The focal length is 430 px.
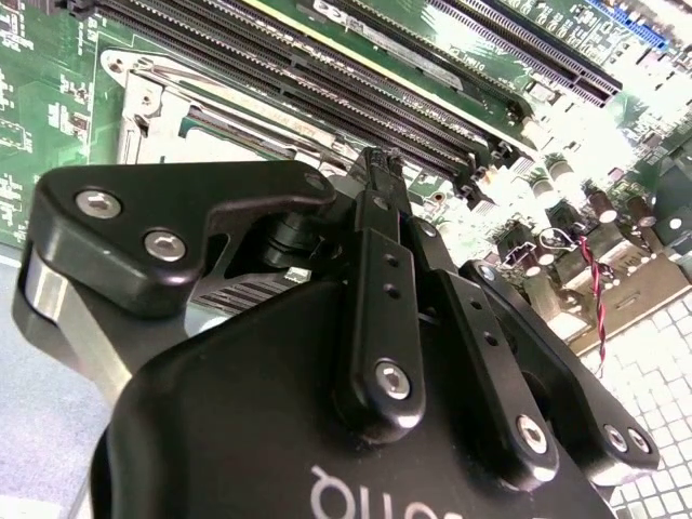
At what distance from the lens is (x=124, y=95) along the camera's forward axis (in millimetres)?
146

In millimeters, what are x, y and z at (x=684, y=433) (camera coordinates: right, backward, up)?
(109, -136, -56)

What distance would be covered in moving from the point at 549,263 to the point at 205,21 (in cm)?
16.8

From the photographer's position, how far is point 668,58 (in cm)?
13.3

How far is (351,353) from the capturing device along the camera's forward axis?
71 millimetres

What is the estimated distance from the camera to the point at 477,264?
133 mm

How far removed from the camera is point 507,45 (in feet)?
0.405

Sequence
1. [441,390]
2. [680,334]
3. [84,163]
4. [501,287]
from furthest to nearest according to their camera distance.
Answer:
[84,163]
[680,334]
[501,287]
[441,390]

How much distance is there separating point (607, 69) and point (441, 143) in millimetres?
56

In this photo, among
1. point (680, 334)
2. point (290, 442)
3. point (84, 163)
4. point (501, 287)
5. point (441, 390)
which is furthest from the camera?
point (84, 163)

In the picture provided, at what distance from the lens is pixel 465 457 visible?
0.072 m

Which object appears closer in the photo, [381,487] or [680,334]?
[381,487]

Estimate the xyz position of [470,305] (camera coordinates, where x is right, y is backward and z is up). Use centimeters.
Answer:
(3.0, -10.0, -1.1)

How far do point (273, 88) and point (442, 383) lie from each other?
10.9 cm

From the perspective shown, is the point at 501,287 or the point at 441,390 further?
the point at 501,287

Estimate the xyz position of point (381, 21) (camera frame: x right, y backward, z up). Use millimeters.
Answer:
(11, -128, 71)

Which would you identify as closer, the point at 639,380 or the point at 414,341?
the point at 414,341

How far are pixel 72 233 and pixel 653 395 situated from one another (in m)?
0.181

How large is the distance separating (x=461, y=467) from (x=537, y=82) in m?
0.123

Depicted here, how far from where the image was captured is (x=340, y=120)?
5.92 inches

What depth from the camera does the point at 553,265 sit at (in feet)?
0.635

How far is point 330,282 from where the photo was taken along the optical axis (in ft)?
0.311

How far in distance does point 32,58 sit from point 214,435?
153 mm
